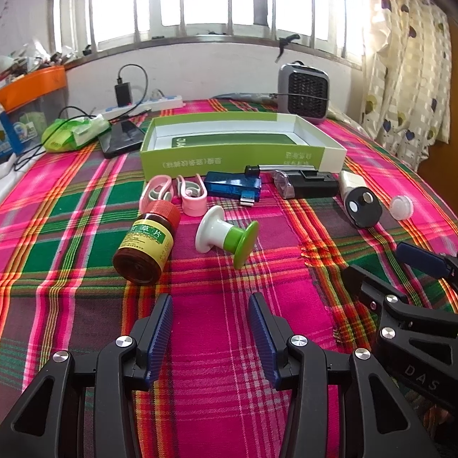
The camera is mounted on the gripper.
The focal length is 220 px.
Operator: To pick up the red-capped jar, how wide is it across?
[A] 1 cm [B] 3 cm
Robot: [B]
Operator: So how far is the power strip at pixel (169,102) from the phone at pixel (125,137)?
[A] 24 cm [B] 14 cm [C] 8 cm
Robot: [A]
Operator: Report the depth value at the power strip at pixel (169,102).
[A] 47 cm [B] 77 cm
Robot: [A]
